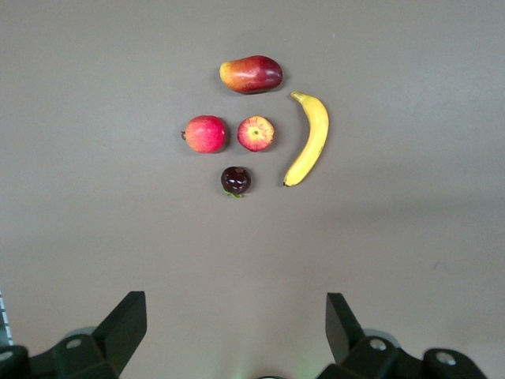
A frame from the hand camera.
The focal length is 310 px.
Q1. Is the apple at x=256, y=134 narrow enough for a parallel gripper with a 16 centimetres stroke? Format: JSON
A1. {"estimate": true}

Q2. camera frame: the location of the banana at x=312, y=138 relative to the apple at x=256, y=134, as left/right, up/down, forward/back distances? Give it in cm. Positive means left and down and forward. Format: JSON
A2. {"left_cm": -10.9, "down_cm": 0.4, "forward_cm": 2.0}

